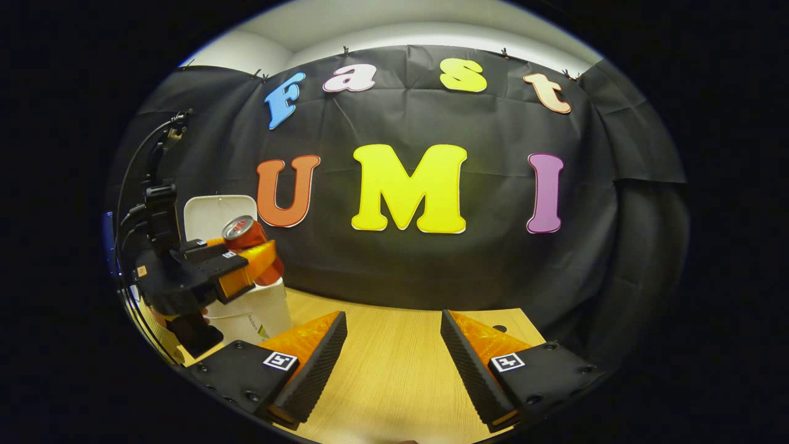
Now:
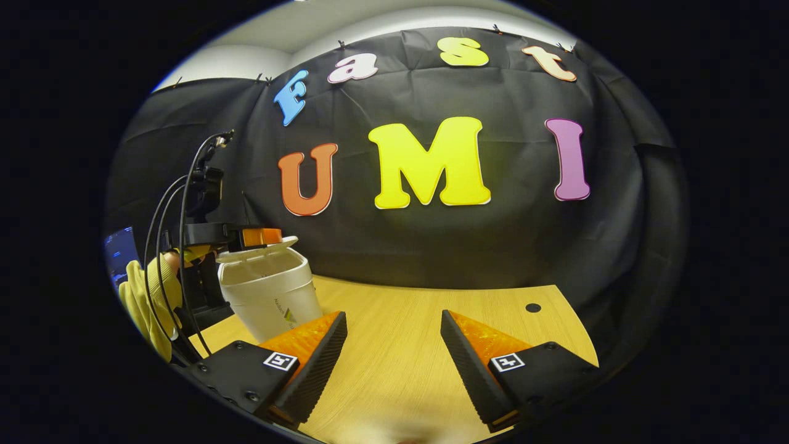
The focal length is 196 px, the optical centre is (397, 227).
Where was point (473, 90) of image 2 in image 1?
[465, 119]
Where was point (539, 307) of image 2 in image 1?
[504, 328]
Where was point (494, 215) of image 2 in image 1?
[466, 244]
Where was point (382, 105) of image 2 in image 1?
[372, 123]
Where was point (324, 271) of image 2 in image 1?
[293, 283]
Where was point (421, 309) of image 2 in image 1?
[392, 326]
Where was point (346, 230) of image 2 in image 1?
[319, 246]
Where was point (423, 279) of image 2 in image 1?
[392, 298]
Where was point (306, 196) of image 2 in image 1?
[282, 207]
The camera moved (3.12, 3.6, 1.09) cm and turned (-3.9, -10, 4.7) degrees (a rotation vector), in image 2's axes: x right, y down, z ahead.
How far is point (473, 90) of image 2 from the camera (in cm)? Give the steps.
Match in image 1: (465, 119)
Lens distortion: too large to triangulate
Depth by eye ≈ 45.0 cm
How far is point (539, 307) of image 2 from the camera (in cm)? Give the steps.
Match in image 1: (504, 328)
Lens distortion: too large to triangulate
Depth by eye ≈ 44.9 cm
